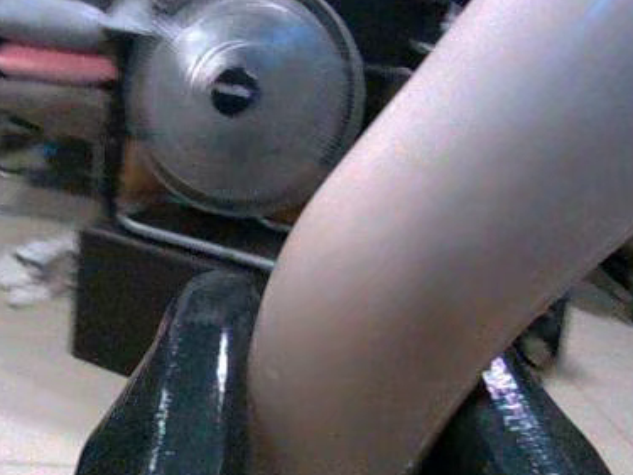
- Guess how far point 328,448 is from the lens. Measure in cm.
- 6.2 cm
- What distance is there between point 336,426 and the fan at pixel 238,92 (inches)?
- 42.3 in
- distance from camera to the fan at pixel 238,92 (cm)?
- 109.9 cm
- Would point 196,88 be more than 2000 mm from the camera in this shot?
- No
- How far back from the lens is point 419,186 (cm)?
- 5.9 cm
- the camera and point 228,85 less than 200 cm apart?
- Yes
